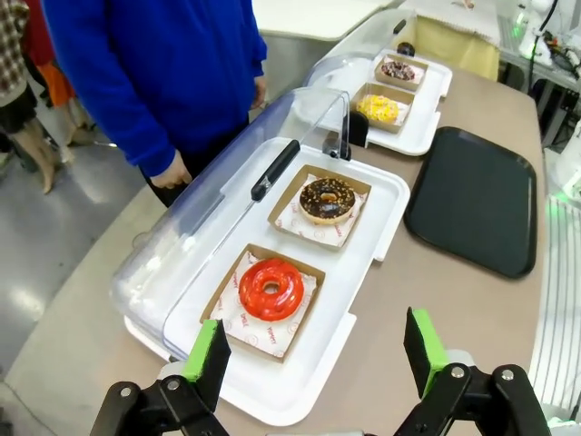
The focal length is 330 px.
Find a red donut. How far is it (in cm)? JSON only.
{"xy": [267, 306], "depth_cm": 43.1}
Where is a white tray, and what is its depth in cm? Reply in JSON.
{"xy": [277, 392], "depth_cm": 39.0}
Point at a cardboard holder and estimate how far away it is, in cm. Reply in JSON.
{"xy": [263, 253], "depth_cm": 49.3}
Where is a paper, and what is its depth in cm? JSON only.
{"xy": [273, 338], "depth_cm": 43.7}
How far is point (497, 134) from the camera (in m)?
0.686
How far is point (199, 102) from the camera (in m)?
0.671
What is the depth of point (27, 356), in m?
1.319
